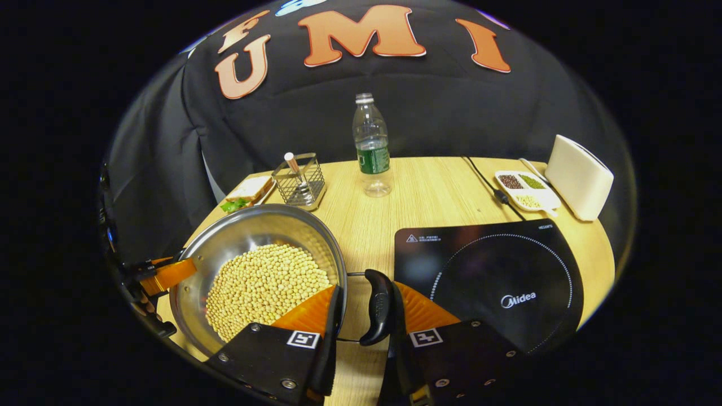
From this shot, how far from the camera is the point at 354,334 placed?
0.156 meters

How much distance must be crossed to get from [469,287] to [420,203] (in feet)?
0.723

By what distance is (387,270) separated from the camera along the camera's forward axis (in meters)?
0.230

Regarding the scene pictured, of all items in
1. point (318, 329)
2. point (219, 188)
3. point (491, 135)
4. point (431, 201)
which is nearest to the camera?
point (318, 329)

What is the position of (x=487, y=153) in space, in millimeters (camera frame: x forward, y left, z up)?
(517, -459, 224)

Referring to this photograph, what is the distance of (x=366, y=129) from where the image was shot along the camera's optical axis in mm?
289

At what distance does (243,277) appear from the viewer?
0.205m

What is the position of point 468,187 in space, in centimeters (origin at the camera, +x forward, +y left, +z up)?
(35.1, -23.8, 5.0)

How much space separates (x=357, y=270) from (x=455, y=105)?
58.9cm

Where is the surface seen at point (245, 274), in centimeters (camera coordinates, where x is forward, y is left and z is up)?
(21.0, 17.4, -11.3)

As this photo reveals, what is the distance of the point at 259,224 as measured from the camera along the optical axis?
0.815ft

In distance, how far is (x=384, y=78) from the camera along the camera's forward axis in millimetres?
405

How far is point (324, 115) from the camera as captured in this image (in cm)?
51.8

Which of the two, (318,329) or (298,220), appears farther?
(298,220)

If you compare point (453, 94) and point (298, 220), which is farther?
point (453, 94)

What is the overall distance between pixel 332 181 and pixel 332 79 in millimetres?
374

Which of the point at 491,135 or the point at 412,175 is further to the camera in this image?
the point at 491,135

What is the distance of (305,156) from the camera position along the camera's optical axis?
37.6 centimetres

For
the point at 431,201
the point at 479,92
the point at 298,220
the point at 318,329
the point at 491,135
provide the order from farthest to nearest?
the point at 491,135
the point at 479,92
the point at 431,201
the point at 298,220
the point at 318,329

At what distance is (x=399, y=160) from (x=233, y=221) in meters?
0.448

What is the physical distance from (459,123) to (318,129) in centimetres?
48.1

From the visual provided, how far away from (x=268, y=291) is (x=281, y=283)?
23 millimetres

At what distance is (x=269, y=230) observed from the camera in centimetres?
25.3
